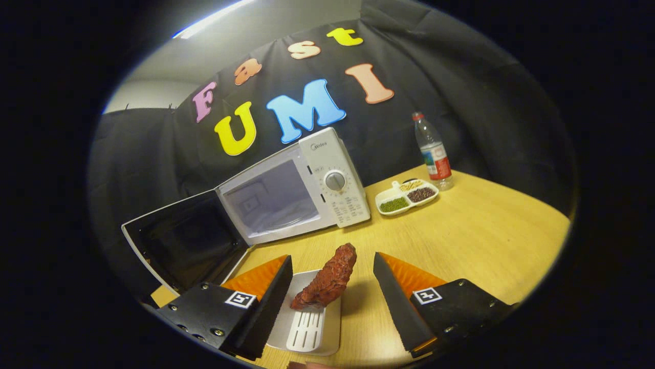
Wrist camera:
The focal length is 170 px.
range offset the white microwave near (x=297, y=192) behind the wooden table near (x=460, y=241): 19 cm
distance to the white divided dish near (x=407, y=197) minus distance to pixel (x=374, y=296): 20 cm
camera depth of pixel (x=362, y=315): 14 cm
